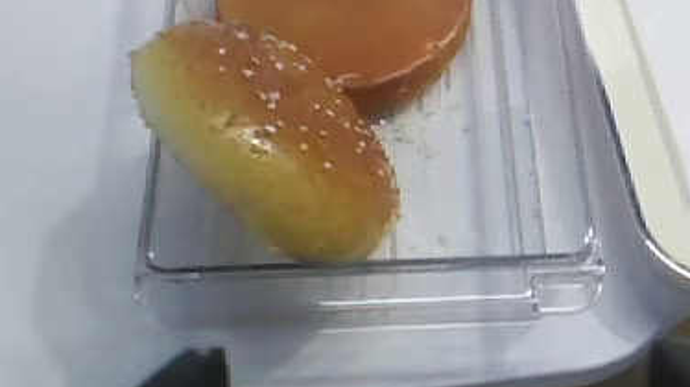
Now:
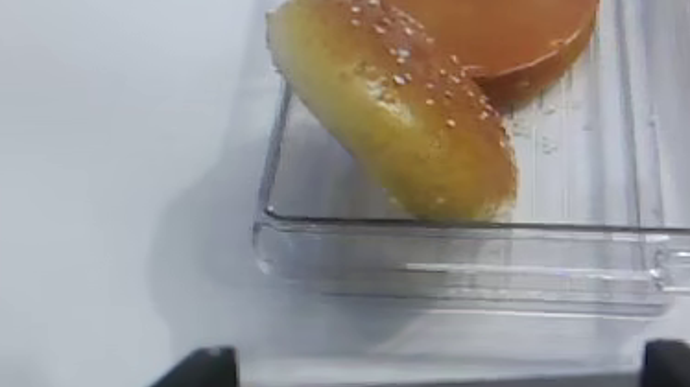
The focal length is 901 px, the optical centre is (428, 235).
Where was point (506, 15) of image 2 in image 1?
[380, 19]
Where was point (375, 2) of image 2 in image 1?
[243, 36]
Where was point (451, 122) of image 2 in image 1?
[327, 165]
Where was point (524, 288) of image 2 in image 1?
[411, 308]
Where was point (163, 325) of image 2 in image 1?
[52, 366]
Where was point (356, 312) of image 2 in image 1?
[249, 337]
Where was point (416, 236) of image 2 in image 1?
[300, 277]
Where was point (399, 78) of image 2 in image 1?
[271, 127]
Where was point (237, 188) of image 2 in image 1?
[117, 214]
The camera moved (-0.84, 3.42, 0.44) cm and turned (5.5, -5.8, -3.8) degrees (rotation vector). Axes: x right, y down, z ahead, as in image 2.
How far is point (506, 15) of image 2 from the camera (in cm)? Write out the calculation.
In image 1: (380, 19)
Lens distortion: small
With the camera's turn undone = (380, 19) rotated by (-5.5, 5.8, 3.8) degrees = (483, 109)
Disparity in y = 109 − 15 = 94 px
Pixels from centre = 109 − 235 = -126 px
Depth = (focal length × move down − pixels from centre × move ahead) ÷ disparity = (901 × 3.42 − (-126) × 0.44) ÷ 94 = (3081.42 − (-55.44)) ÷ 94 = 3136.86 ÷ 94 = 33.4 cm
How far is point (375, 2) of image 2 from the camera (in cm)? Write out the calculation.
In image 1: (243, 36)
Lens distortion: small
With the camera's turn undone = (243, 36) rotated by (-5.5, 5.8, 3.8) degrees = (349, 119)
Disparity in y = 119 − 2 = 117 px
Pixels from centre = 119 − 235 = -116 px
Depth = (focal length × move down − pixels from centre × move ahead) ÷ disparity = (901 × 3.42 − (-116) × 0.44) ÷ 117 = (3081.42 − (-51.04)) ÷ 117 = 3132.46 ÷ 117 = 26.8 cm
